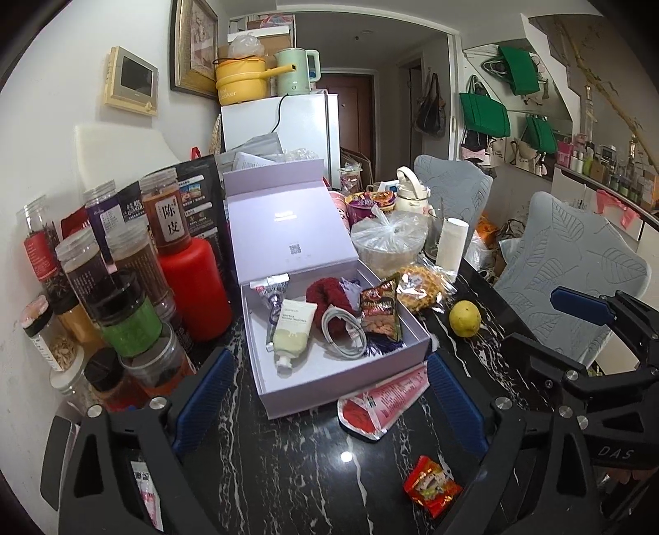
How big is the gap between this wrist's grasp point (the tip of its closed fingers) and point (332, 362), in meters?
0.23

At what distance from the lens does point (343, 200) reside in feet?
2.26

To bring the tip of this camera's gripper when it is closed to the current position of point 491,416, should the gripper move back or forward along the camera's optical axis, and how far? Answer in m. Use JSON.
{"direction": "back", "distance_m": 0.071}

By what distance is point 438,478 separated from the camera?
17.1cm

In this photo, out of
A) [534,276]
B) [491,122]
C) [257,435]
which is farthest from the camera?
[491,122]

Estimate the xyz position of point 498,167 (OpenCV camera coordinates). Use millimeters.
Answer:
(1617, -1054, 1827)

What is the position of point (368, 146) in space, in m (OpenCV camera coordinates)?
(0.635, -2.093, 3.600)

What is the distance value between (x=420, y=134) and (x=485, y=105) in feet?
4.21

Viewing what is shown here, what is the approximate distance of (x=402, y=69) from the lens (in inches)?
91.18

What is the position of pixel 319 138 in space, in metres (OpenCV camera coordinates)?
(-0.038, -0.610, 0.986)

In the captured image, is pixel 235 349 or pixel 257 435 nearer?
pixel 257 435

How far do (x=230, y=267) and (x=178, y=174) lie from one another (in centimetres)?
21.5

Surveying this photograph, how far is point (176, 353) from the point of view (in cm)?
24.4

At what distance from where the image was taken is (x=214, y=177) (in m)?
0.41

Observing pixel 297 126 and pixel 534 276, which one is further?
pixel 297 126

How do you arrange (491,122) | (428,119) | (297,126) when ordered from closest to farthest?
(297,126), (491,122), (428,119)

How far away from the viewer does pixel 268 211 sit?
0.49 metres

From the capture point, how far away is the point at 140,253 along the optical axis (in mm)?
234

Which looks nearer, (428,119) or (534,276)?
(534,276)

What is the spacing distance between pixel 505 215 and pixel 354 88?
2872 mm

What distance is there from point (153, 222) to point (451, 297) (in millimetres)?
522

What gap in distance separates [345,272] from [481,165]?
1960 millimetres

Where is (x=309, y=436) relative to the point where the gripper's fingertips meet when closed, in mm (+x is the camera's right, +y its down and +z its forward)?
(-21, 149, 122)

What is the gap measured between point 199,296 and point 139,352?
0.14 metres

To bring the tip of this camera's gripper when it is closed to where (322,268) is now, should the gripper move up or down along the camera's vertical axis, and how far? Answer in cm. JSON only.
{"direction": "up", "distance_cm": 5.3}

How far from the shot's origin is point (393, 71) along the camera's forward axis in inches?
97.31

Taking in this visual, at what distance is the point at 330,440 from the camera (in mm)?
248
